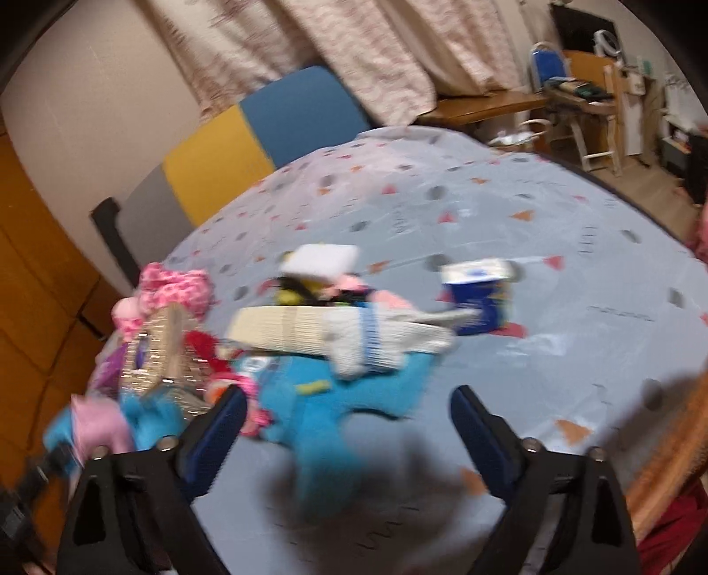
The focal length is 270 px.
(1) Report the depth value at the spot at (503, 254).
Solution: 28.1 centimetres
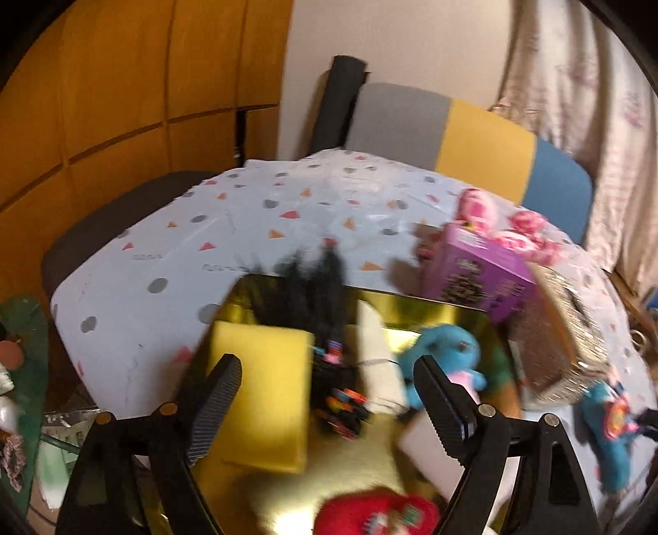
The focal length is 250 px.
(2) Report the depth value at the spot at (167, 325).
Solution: 24.6 centimetres
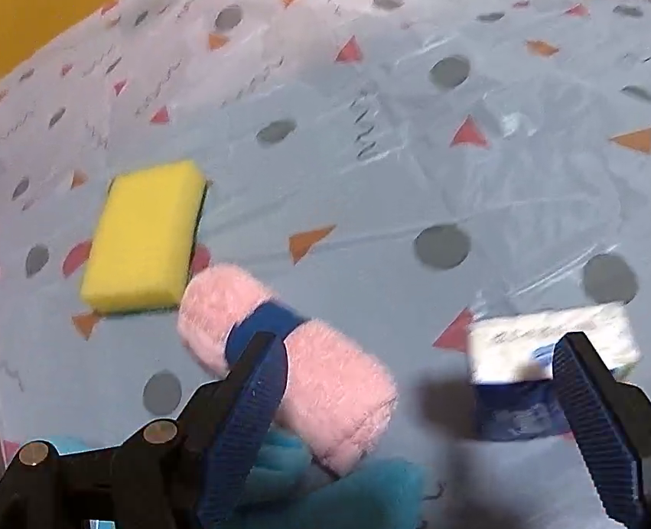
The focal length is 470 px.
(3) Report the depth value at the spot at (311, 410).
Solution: 18.5 centimetres
